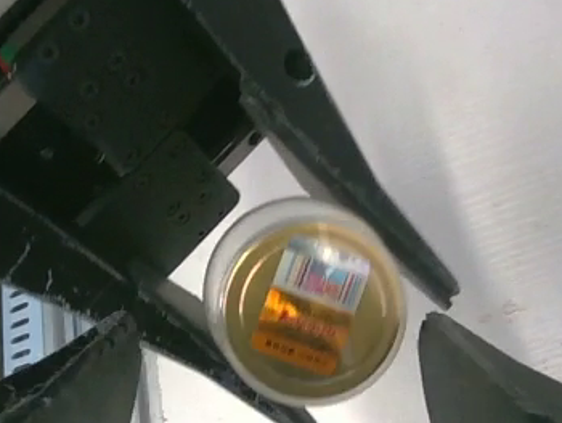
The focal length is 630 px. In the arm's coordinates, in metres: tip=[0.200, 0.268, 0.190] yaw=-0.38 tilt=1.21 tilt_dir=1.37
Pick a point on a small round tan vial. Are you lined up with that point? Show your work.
Small round tan vial: pixel (304, 301)
Where the gripper would land if lowered vertically: (280, 324)
Offset right in the image ≈ 0.015 m
Offset up in the image ≈ 0.001 m
Image right, in the arm's axes = (cos(yaw), sin(yaw)) = (cos(-0.38), sin(-0.38)) = (0.929, -0.371)
Image up, in the arm's axes = (-sin(yaw), cos(yaw)) = (0.371, 0.929)
Move = offset right × image right + offset up × image up = 0.015 × (0.929, -0.371) + 0.001 × (0.371, 0.929) = (0.014, -0.005) m
Target = tip + move = (0.200, 0.268) + (0.014, -0.005) = (0.214, 0.263) m
Distance to move = √(0.014² + (-0.005)²) = 0.015 m
Lined up (within 0.02 m)? 0.015 < 0.02, so yes
